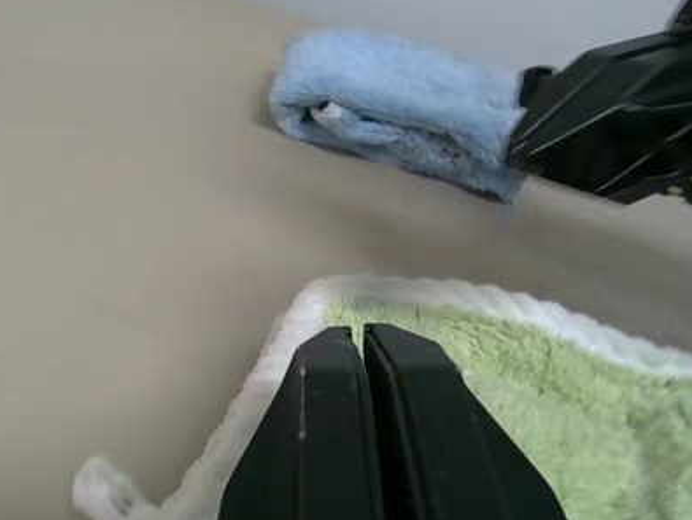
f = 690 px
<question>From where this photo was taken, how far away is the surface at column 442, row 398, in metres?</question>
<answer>0.074 metres.</answer>
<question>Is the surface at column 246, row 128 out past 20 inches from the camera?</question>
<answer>No.</answer>
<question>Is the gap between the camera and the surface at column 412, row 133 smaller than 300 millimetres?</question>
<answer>No.</answer>
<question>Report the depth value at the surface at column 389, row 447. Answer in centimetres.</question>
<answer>7.2 centimetres.</answer>
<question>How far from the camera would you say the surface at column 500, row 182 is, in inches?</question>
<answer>15.0 inches.</answer>
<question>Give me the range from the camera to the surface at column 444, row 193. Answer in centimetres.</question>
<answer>38.1 centimetres.</answer>
